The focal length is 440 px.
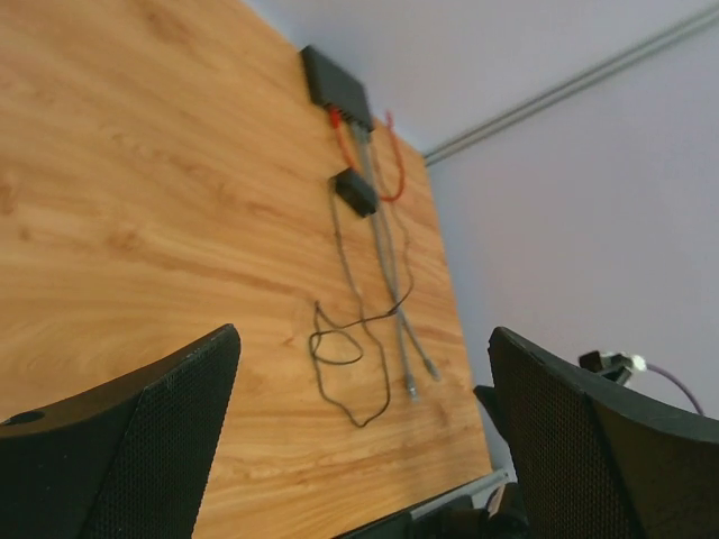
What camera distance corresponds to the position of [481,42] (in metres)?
0.783

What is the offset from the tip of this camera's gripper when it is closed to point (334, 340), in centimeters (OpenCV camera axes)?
(-4.0, 6.6, 40.6)

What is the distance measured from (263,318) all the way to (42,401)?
214 millimetres

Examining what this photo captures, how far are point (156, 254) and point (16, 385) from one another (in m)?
0.147

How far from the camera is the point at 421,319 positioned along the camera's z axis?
77.6 cm

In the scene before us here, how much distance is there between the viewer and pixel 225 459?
37.7 cm

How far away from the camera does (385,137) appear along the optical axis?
909 millimetres

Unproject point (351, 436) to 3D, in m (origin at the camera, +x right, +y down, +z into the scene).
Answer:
(-0.019, 0.195, 0.521)

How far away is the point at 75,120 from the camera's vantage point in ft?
1.197

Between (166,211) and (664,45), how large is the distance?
0.949 metres

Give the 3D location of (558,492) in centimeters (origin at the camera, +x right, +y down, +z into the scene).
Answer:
(4.2, 4.8, 9.5)

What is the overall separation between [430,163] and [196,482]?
1054 mm

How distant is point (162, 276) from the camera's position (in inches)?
15.14

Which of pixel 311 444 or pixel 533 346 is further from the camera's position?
pixel 311 444

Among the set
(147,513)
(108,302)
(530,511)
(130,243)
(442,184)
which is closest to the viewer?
(147,513)

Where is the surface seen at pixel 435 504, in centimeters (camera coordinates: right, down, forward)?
(9.5, 32.4, 60.7)

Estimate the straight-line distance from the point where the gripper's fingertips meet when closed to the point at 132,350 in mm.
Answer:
270

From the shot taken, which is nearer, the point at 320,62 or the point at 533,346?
the point at 533,346

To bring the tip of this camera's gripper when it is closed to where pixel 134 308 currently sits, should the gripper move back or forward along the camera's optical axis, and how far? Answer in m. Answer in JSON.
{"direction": "forward", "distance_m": 0.206}

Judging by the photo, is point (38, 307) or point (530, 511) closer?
point (530, 511)

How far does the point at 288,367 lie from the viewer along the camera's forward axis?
474mm

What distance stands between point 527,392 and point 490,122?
3.267 ft

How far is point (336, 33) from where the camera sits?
0.719 metres

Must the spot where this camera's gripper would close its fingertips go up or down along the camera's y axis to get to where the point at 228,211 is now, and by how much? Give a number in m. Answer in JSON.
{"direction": "up", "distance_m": 0.087}

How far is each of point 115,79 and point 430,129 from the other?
2.379 ft

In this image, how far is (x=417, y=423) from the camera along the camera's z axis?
650 mm

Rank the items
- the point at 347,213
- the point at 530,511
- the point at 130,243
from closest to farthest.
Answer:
the point at 530,511 → the point at 130,243 → the point at 347,213
